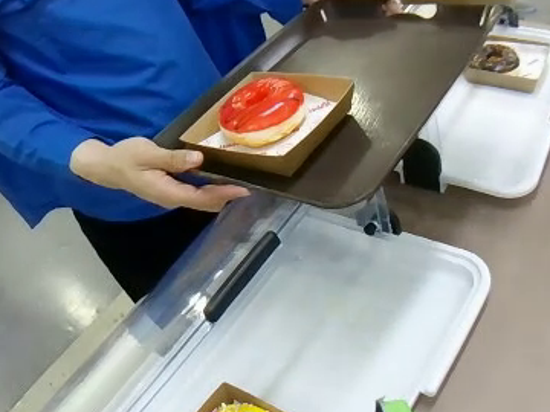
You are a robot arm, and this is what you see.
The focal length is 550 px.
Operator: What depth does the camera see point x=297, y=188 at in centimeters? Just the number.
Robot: 49.2
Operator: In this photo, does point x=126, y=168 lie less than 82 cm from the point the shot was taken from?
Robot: Yes.
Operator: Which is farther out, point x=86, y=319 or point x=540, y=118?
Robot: point x=86, y=319
